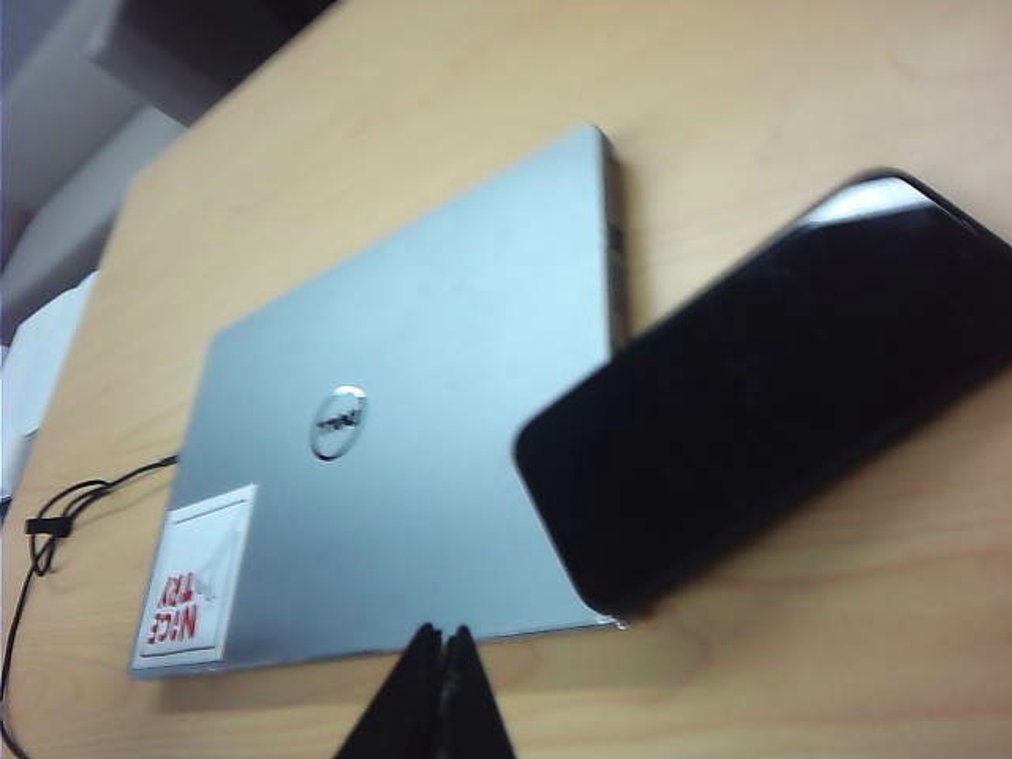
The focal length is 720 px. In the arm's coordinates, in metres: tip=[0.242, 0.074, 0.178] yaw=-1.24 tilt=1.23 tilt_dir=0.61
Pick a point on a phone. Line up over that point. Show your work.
Phone: at (870, 315)
Where the gripper would land: below the image
Offset right in the image ≈ 0.046 m
Offset up in the image ≈ 0.119 m
Image right, in the arm's axes = (cos(yaw), sin(yaw)) = (cos(-1.24), sin(-1.24)) = (0.325, -0.946)
Image up, in the arm's axes = (-sin(yaw), cos(yaw)) = (0.946, 0.325)
Move = offset right × image right + offset up × image up = 0.046 × (0.325, -0.946) + 0.119 × (0.946, 0.325) = (0.128, -0.005) m
New position = tip + move = (0.242, 0.074) + (0.128, -0.005) = (0.370, 0.069) m
Length of the move = √(0.128² + (-0.005)²) = 0.128 m
Already lined up (within 0.02 m)? 0.128 ≥ 0.02, so no
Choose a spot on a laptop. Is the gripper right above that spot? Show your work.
Laptop: at (350, 509)
Where the gripper would land: below the image
Offset right in the image ≈ -0.186 m
Offset up in the image ≈ 0.110 m
Image right, in the arm's axes = (cos(yaw), sin(yaw)) = (cos(-1.24), sin(-1.24)) = (0.325, -0.946)
Image up, in the arm's axes = (-sin(yaw), cos(yaw)) = (0.946, 0.325)
Move = offset right × image right + offset up × image up = -0.186 × (0.325, -0.946) + 0.110 × (0.946, 0.325) = (0.044, 0.212) m
New position = tip + move = (0.242, 0.074) + (0.044, 0.212) = (0.286, 0.286) m
Length of the move = √(0.044² + 0.212²) = 0.217 m
Lined up (within 0.02 m)? 0.217 ≥ 0.02, so no
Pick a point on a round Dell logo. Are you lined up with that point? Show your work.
Round Dell logo: at (339, 419)
Where the gripper would land: below the image
Offset right in the image ≈ -0.203 m
Offset up in the image ≈ 0.163 m
Image right, in the arm's axes = (cos(yaw), sin(yaw)) = (cos(-1.24), sin(-1.24)) = (0.325, -0.946)
Image up, in the arm's axes = (-sin(yaw), cos(yaw)) = (0.946, 0.325)
Move = offset right × image right + offset up × image up = -0.203 × (0.325, -0.946) + 0.163 × (0.946, 0.325) = (0.088, 0.245) m
New position = tip + move = (0.242, 0.074) + (0.088, 0.245) = (0.330, 0.319) m
Length of the move = √(0.088² + 0.245²) = 0.260 m
Lined up (within 0.02 m)? 0.260 ≥ 0.02, so no
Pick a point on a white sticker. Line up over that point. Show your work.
White sticker: at (187, 607)
Where the gripper would land: below the image
Offset right in the image ≈ -0.313 m
Offset up in the image ≈ 0.085 m
Image right, in the arm's axes = (cos(yaw), sin(yaw)) = (cos(-1.24), sin(-1.24)) = (0.325, -0.946)
Image up, in the arm's axes = (-sin(yaw), cos(yaw)) = (0.946, 0.325)
Move = offset right × image right + offset up × image up = -0.313 × (0.325, -0.946) + 0.085 × (0.946, 0.325) = (-0.021, 0.324) m
New position = tip + move = (0.242, 0.074) + (-0.021, 0.324) = (0.221, 0.398) m
Length of the move = √((-0.021)² + 0.324²) = 0.325 m
Already lined up (within 0.02 m)? 0.325 ≥ 0.02, so no
